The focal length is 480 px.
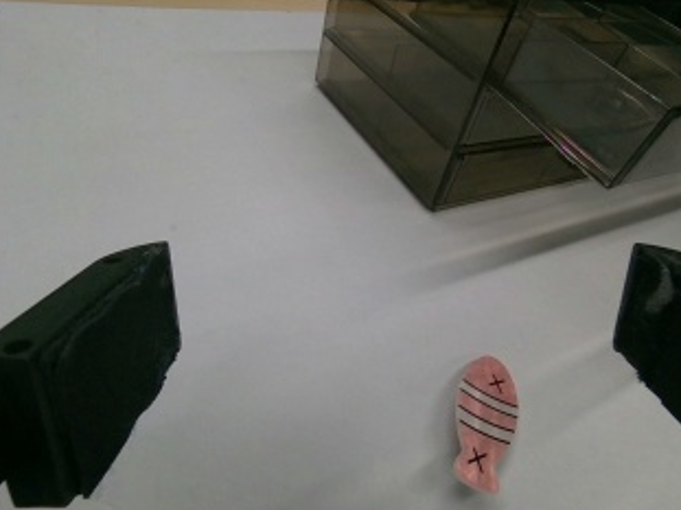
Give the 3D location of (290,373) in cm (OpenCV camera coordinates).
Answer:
(-1.7, 4.0, 16.3)

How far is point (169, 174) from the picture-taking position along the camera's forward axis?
22.4 cm

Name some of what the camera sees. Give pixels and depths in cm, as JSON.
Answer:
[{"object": "pink fish charm", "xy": [487, 425], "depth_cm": 15.2}]

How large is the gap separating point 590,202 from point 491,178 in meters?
0.081

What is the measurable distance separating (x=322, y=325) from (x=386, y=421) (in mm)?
43

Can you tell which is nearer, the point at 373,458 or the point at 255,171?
the point at 373,458

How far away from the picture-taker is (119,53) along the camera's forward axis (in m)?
0.294

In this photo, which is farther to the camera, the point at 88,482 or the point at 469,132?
the point at 469,132

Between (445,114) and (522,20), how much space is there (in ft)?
0.163

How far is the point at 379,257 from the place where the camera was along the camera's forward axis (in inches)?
8.31

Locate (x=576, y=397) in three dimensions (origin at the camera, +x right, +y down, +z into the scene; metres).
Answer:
(0.091, 0.055, 0.177)

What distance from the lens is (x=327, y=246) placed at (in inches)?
8.26

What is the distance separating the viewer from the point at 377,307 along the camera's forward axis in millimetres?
190

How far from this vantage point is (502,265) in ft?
0.731

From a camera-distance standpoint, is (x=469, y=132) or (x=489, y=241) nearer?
(x=469, y=132)

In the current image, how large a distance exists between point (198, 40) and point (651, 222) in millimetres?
315

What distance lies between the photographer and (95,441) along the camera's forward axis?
7.0 cm

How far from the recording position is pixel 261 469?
13.9cm
